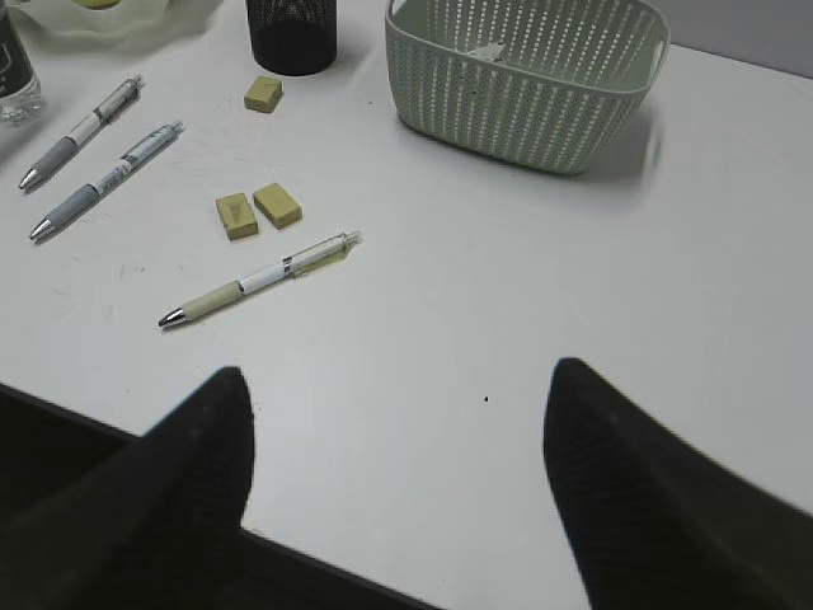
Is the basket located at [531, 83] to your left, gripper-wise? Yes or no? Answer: No.
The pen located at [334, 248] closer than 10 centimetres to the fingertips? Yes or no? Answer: No.
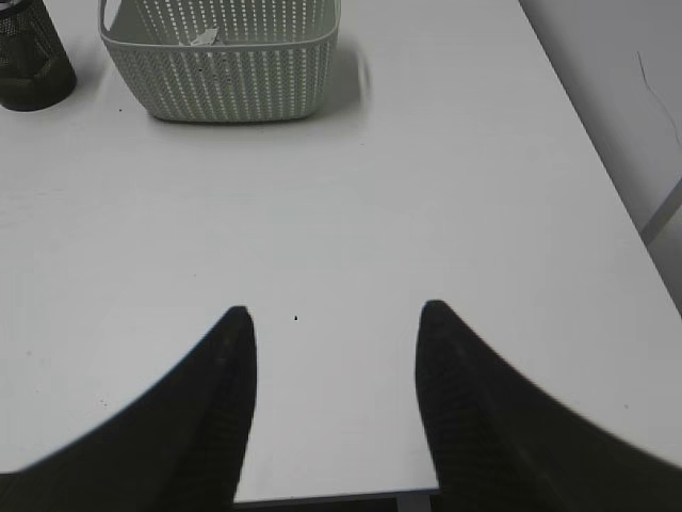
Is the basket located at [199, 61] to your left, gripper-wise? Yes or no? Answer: Yes.
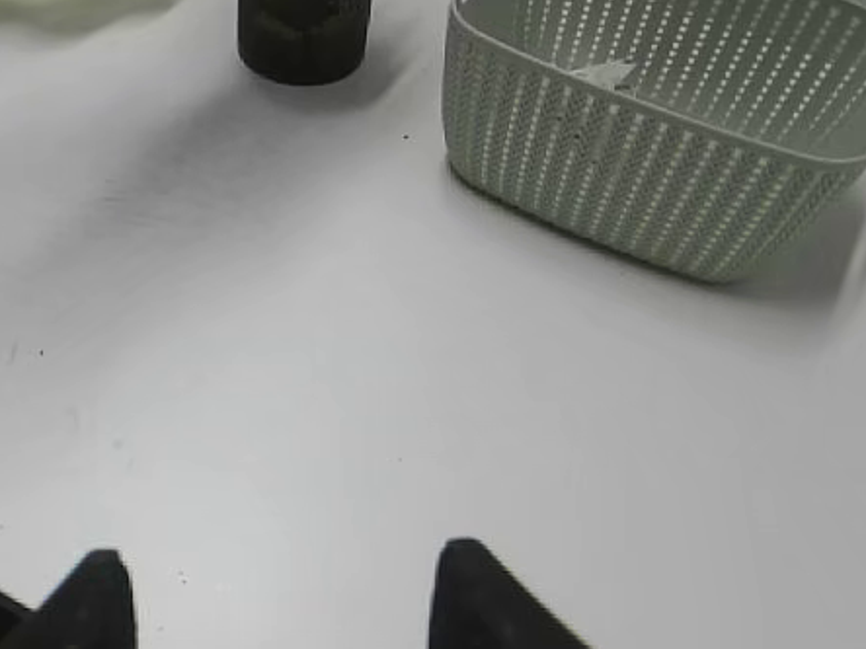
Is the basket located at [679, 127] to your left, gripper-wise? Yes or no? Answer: No.
